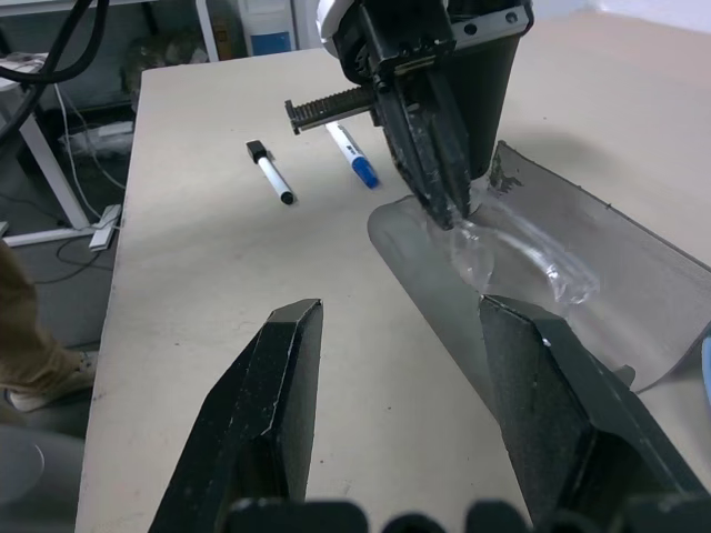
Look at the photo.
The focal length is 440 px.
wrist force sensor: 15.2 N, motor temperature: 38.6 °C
### Between the beige table @ column 199, row 277 and pixel column 398, row 420, what's closest to the camera?
pixel column 398, row 420

### Depth comparison between pixel column 251, row 348 and pixel column 424, row 431: which is farther?
pixel column 424, row 431

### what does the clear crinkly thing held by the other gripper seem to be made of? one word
plastic

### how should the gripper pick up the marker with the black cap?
grip it gently around the middle of its barrel so it doesn't roll away.

### I want to know how far pixel column 23, row 500 is from the camera. I need it in m.
0.311

### Distance between pixel column 132, row 505 and pixel column 23, row 500 please
I need it in m.
0.222

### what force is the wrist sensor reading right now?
15.2 N

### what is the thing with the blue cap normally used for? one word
writing

